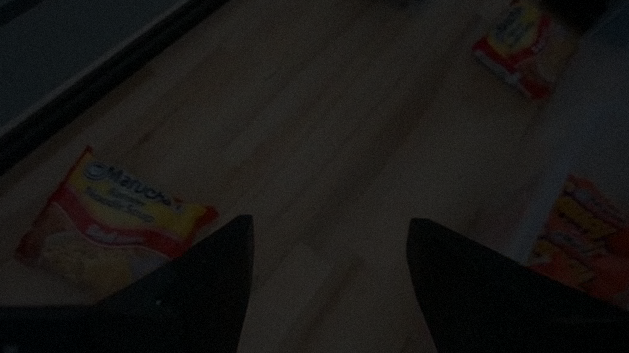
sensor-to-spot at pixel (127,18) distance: 1428 millimeters
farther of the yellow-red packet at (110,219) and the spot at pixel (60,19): The spot at pixel (60,19)
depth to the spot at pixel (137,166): 378 millimeters
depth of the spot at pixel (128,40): 413 millimeters
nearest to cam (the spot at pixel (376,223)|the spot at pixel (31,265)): The spot at pixel (31,265)
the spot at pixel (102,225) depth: 315 millimeters
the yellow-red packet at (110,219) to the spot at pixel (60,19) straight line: 1434 millimeters
